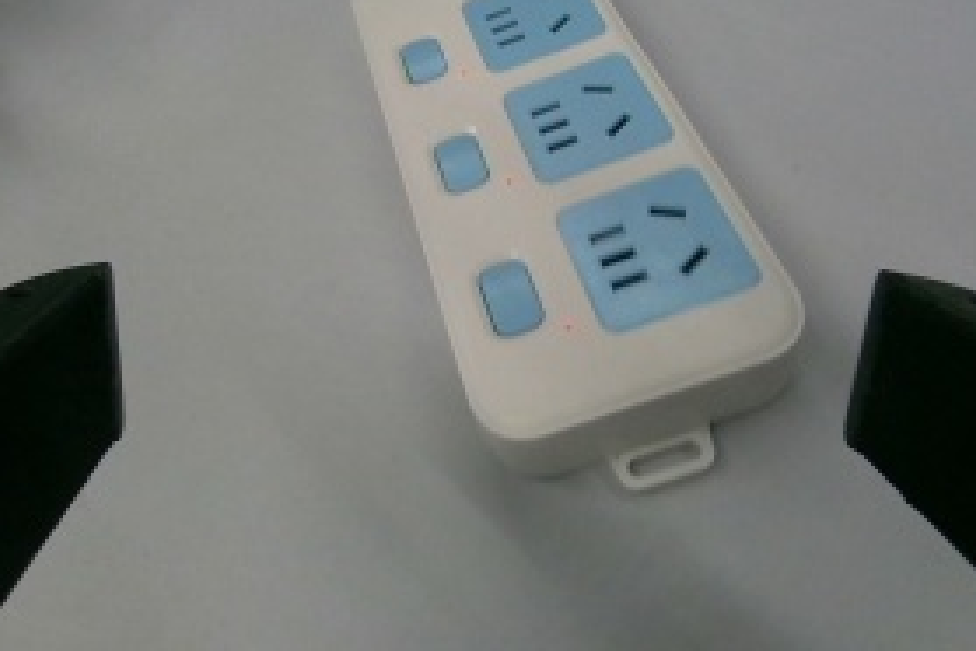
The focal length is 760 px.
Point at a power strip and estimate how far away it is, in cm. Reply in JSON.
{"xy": [620, 299], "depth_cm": 16.1}
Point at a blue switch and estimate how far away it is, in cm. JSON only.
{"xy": [505, 285], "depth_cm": 17.2}
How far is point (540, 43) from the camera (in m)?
0.210
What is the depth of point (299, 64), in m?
0.281
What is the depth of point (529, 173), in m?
0.186
